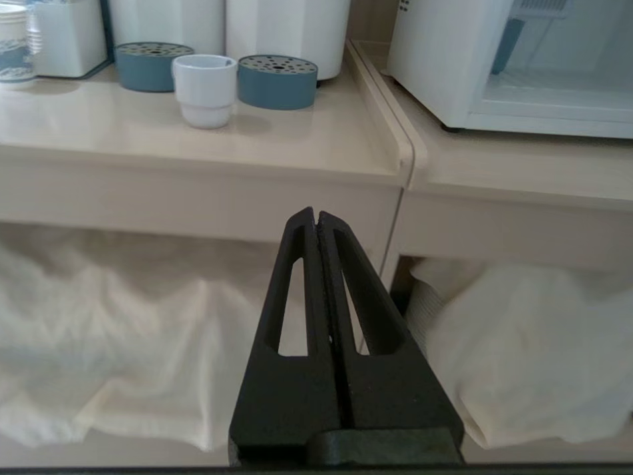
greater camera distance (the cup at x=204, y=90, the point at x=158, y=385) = point at x=158, y=385
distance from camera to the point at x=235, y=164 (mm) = 461
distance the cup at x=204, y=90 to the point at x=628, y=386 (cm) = 85.4
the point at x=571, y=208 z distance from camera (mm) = 507
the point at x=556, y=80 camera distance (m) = 0.695
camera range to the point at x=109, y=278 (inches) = 27.4
